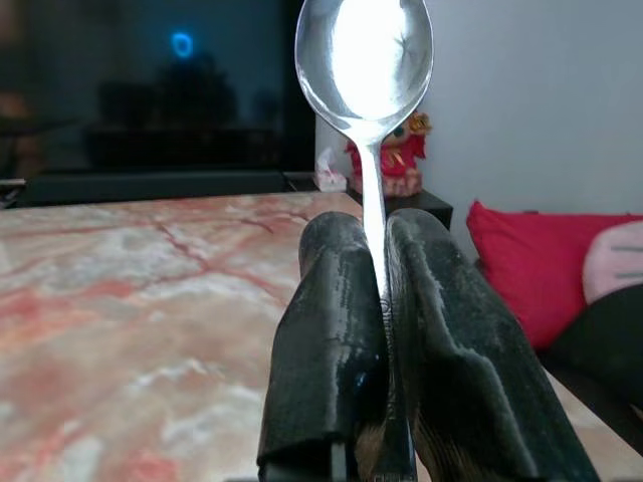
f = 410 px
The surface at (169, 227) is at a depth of 0.672 meters.
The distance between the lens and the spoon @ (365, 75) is 0.117 meters.
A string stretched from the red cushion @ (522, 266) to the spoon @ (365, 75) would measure 0.848 meters.
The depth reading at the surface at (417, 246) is 0.074 meters.
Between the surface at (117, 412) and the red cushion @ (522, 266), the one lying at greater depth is the red cushion @ (522, 266).
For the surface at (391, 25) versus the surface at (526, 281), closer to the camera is the surface at (391, 25).
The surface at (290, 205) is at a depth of 0.801 meters.
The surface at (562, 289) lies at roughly 0.819 meters from the camera.
